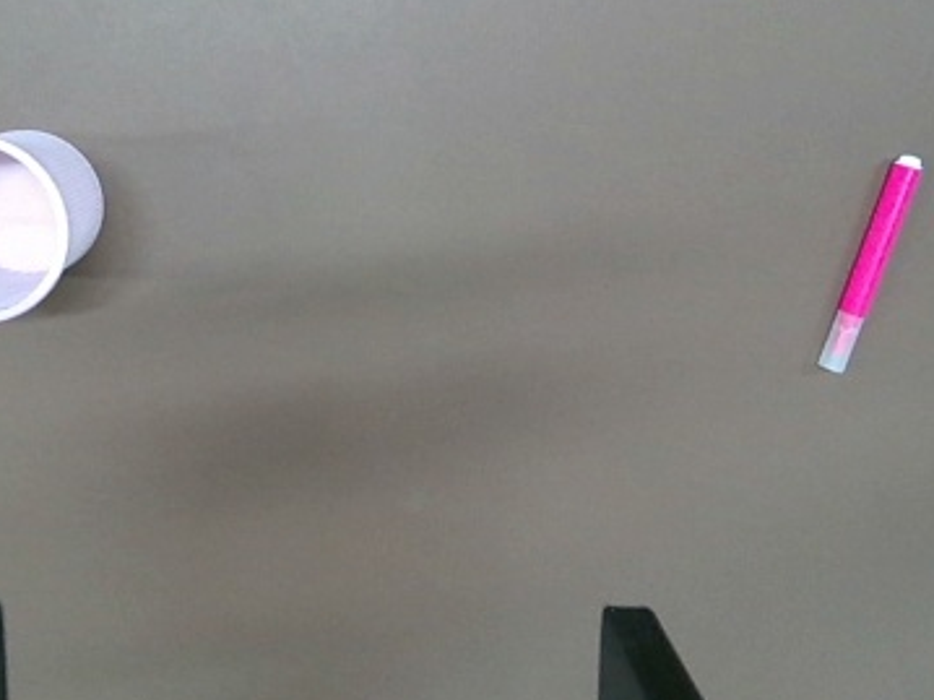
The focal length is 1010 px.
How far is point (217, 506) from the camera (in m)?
0.60
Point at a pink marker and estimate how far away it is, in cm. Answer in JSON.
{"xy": [901, 183], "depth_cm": 57.5}
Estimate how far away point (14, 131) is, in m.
0.55
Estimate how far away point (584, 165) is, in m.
0.57
